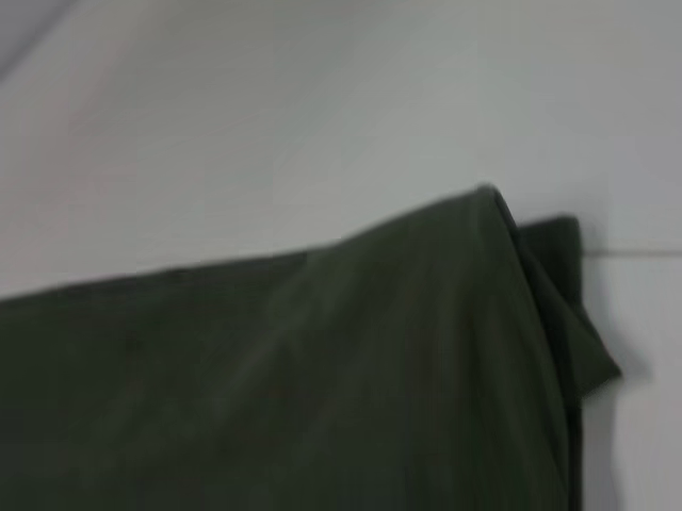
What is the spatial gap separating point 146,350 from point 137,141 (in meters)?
0.286

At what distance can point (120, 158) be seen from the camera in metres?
0.644

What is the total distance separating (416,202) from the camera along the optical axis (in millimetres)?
431

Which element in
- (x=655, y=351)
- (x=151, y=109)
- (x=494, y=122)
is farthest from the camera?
(x=151, y=109)

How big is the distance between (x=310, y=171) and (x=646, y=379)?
28.9cm

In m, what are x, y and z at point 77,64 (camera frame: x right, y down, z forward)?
(-0.360, -0.258, 0.869)

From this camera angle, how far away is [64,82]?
845mm

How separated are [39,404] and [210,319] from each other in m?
0.136

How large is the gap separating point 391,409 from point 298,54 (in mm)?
416

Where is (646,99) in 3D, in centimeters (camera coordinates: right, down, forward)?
(18.6, -9.9, 40.7)

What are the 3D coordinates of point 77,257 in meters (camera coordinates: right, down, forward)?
(-0.232, 0.000, 0.557)

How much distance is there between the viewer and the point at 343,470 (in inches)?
12.76

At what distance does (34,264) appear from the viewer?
57.8cm

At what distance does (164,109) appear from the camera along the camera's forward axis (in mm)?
676

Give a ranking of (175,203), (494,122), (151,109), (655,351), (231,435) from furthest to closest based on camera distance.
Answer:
(151,109), (175,203), (494,122), (231,435), (655,351)

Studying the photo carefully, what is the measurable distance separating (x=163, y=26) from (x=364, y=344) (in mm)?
631

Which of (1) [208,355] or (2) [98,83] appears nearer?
(1) [208,355]

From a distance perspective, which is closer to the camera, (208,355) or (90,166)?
(208,355)

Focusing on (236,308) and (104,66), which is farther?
(104,66)

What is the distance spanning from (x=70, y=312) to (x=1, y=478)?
5.23 inches

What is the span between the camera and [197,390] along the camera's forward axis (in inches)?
15.79

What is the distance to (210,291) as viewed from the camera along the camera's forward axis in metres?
0.457

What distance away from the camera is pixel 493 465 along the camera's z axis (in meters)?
0.293
